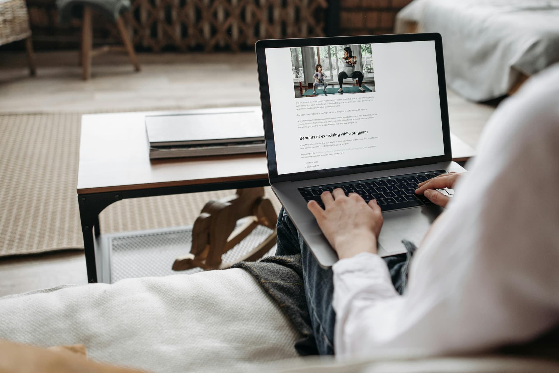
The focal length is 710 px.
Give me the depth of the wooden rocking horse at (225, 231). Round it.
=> 1.63 m
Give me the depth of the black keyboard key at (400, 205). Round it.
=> 1.18 m
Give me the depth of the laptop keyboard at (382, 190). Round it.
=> 1.22 m
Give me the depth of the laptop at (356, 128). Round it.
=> 1.25 m
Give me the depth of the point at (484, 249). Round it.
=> 0.71 m
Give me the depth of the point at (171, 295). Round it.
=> 1.05 m
